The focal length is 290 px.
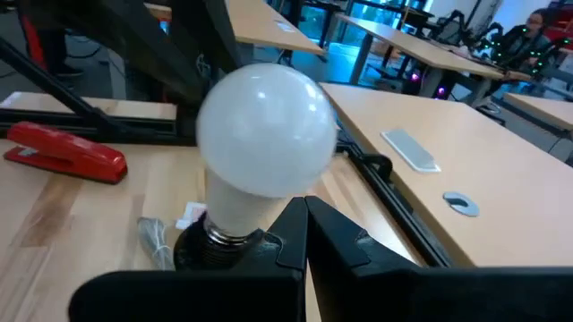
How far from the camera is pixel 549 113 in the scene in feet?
4.768

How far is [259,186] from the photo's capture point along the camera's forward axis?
0.110 meters

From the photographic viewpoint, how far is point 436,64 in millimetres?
2311

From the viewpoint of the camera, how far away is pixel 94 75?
226.8cm

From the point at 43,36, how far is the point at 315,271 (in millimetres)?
2399

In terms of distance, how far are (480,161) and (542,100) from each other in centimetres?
138.1

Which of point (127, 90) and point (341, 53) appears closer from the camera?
point (127, 90)

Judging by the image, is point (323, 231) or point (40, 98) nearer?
point (323, 231)

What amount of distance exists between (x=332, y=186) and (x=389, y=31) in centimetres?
322.8

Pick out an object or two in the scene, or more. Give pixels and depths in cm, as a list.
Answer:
- white lightbulb [266,134]: 10.4 cm

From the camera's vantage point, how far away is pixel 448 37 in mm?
3323

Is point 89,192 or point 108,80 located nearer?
point 89,192

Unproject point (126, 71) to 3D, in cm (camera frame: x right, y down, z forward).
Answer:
(-102.8, -55.9, 187.8)

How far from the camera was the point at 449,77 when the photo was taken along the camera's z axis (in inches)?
113.38

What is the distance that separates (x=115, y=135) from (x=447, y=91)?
3.262 m

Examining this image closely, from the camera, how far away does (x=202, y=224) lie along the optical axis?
0.151 meters

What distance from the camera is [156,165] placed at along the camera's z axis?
51.9cm

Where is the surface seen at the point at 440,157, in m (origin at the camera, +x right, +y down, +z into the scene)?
(0.420, 0.001, 0.789)
